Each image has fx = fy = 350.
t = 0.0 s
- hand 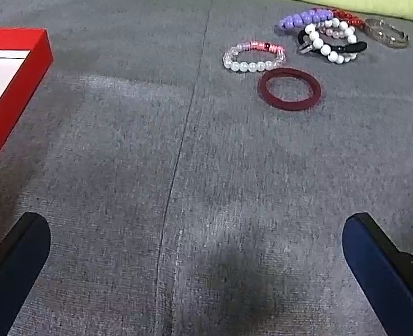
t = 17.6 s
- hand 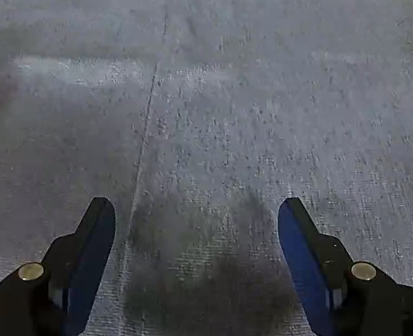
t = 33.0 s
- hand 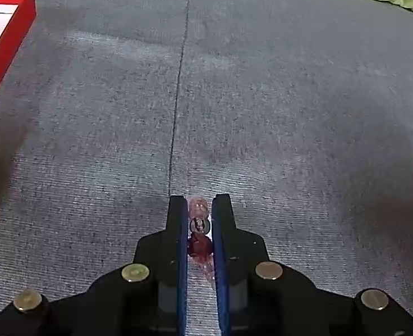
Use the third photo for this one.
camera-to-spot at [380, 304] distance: 7 cm
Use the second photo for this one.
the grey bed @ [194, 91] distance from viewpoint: 18 cm
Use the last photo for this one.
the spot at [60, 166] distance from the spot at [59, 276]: 6 cm
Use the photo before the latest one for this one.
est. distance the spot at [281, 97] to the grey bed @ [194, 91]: 5 cm
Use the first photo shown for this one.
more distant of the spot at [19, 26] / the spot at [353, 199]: the spot at [19, 26]
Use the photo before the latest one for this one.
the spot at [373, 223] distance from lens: 14 cm
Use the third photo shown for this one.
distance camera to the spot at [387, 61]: 32 cm
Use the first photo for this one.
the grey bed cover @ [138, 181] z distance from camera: 20 cm
